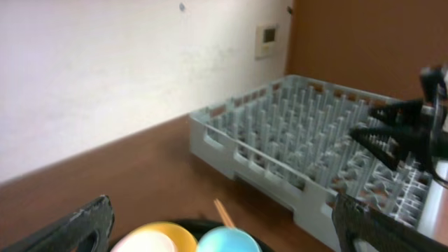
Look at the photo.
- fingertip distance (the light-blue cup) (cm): 23.6
